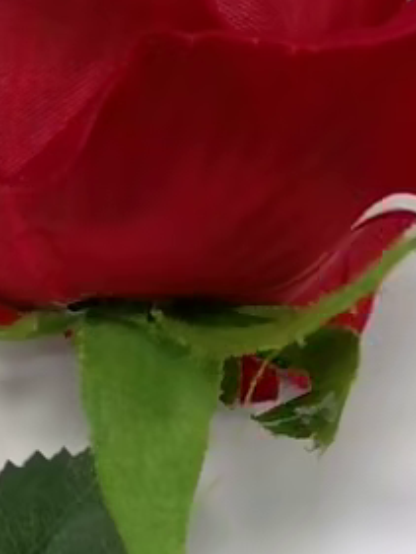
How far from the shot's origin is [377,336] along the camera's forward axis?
5.34 inches

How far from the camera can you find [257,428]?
131mm

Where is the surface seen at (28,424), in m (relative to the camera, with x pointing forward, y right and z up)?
(0.128, -0.030, -0.025)

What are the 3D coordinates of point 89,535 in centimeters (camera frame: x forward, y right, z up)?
(11.5, -1.8, -3.8)

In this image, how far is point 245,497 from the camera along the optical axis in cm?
12.8

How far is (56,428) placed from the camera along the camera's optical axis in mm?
128

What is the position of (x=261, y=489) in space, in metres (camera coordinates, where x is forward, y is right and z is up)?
(0.129, 0.009, -0.035)

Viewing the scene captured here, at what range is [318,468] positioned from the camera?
130 millimetres

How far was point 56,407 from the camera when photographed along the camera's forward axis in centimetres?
12.9

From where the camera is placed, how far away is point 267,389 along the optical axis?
12.8cm

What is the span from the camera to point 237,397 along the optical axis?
0.127 meters

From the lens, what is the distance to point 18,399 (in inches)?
5.08
